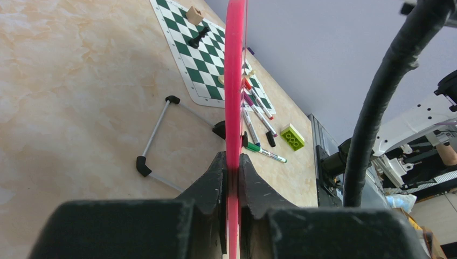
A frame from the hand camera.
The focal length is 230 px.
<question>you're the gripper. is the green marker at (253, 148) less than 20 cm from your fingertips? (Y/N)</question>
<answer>N.</answer>
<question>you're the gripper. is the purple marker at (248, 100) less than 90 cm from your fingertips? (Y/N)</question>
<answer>Y.</answer>
